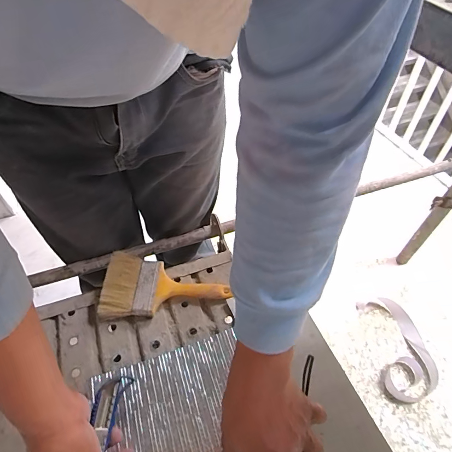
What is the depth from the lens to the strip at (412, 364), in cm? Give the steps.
Edges: (381, 297), (416, 402)
Actual size across the line of sight ≈ 33.7 cm
Size in pixels = √((416 − 381)² + (402 − 297)²) = 111 px
Focal length ≈ 330 px
Depth = focal length × actual size / size in pixels = 330 × 33.7 / 111 = 100.2 cm
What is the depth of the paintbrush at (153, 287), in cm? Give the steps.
Edges: (98, 303), (232, 293)
Actual size across the line of sight ≈ 22.3 cm
Size in pixels = √((232 − 98)² + (303 − 293)²) = 134 px
Depth = focal length × actual size / size in pixels = 330 × 22.3 / 134 = 54.9 cm
